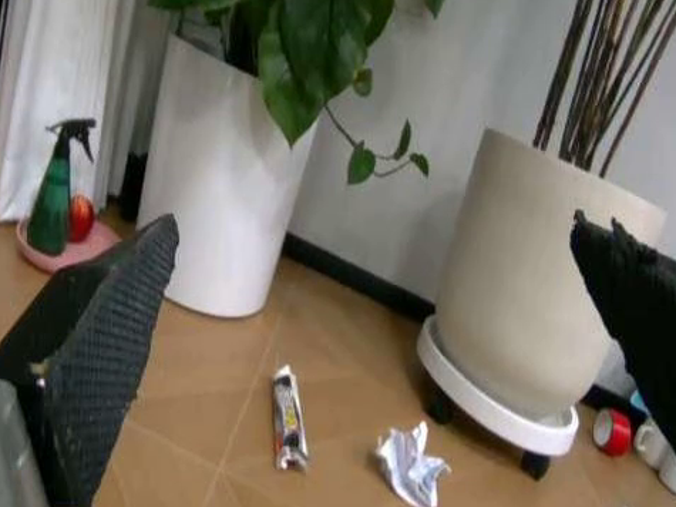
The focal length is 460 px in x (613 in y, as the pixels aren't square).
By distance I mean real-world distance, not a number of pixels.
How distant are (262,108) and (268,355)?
15.50 inches

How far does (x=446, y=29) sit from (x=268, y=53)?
0.72m

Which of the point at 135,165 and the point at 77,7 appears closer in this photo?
the point at 77,7

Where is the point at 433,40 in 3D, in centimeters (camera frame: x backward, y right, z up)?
(-135.8, 28.6, 47.7)

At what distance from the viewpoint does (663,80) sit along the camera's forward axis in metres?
1.33

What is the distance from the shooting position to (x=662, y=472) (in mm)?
1296

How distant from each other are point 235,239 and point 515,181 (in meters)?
0.60

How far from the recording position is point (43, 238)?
926mm

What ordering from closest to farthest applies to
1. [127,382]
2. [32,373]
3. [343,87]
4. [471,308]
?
[32,373] → [127,382] → [343,87] → [471,308]

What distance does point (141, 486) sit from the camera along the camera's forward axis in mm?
629

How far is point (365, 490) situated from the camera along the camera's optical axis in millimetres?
798

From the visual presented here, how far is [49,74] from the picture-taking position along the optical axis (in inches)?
37.10

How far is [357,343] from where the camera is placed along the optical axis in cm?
120.7

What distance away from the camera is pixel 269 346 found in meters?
1.03

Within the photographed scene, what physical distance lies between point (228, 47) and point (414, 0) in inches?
24.05

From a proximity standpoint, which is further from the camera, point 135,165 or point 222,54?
point 135,165

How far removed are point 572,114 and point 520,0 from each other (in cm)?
45.9

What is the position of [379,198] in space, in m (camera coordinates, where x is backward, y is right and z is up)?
(-1.459, 0.131, 0.131)

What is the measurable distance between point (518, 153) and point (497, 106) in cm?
47.4

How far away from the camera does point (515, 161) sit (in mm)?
956

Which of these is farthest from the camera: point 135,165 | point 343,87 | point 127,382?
point 135,165

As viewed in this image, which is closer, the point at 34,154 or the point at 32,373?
the point at 32,373

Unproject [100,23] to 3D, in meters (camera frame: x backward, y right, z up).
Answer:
(-0.966, -0.520, 0.376)
